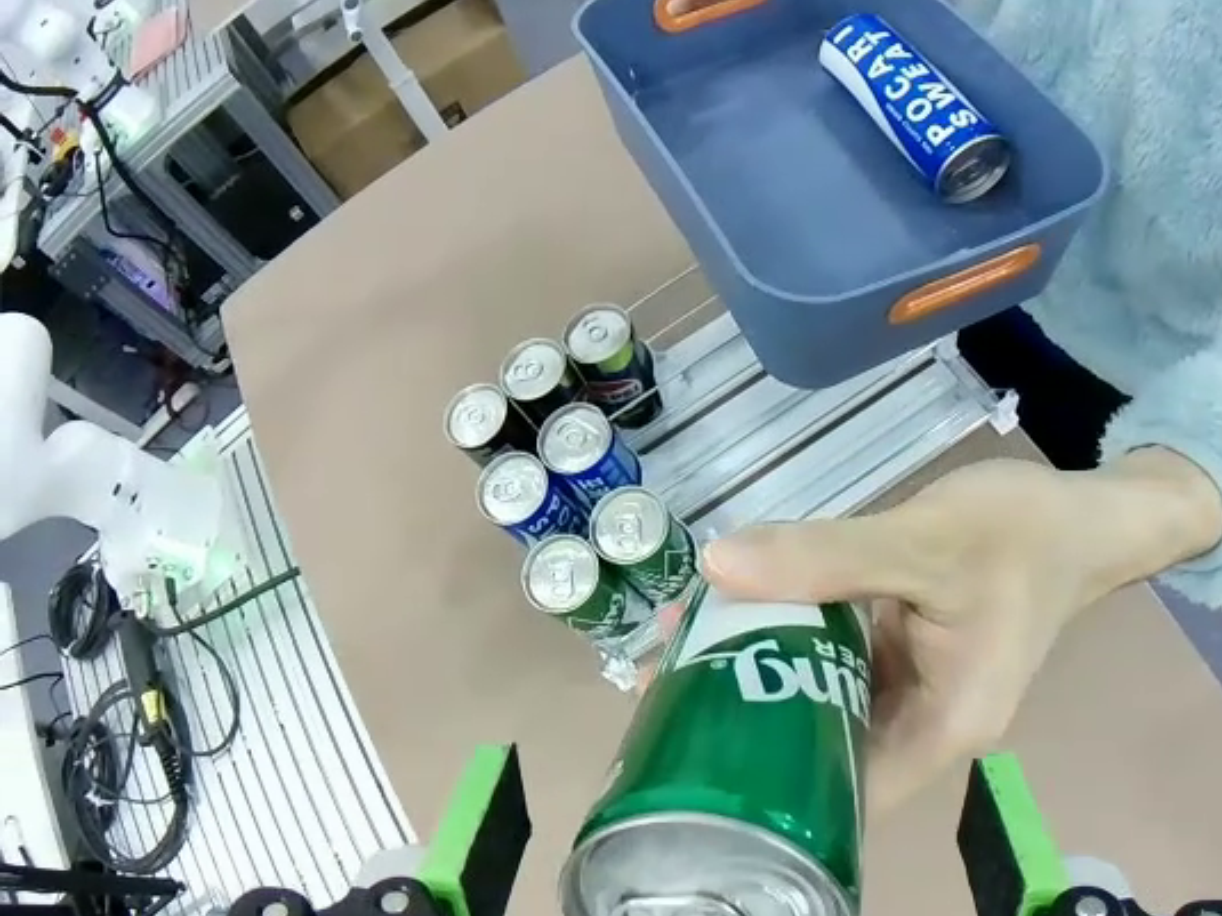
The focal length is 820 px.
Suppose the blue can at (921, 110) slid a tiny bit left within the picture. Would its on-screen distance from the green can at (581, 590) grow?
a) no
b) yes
a)

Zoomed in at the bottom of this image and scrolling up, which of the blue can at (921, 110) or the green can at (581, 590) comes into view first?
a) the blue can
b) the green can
b)

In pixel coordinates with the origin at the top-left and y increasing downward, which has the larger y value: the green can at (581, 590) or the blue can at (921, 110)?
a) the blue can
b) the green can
b)

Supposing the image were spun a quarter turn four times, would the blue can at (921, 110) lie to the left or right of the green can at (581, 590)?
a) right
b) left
a)

